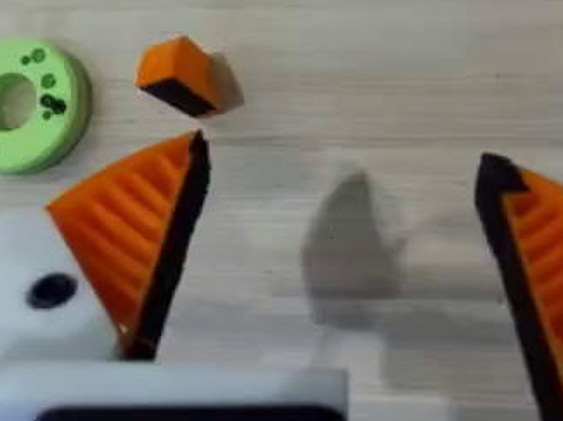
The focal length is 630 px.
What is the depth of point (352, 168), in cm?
38.5
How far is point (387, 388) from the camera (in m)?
0.361
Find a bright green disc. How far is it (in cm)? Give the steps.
Location: (25, 149)
Edges: (18, 38), (18, 172)
Apparent size = 172 - 38 = 134 px
Actual size ≈ 8.6 cm
Depth = focal length * actual size / apparent size = 630 * 8.6 / 134 = 40.4 cm
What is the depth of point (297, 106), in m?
0.396
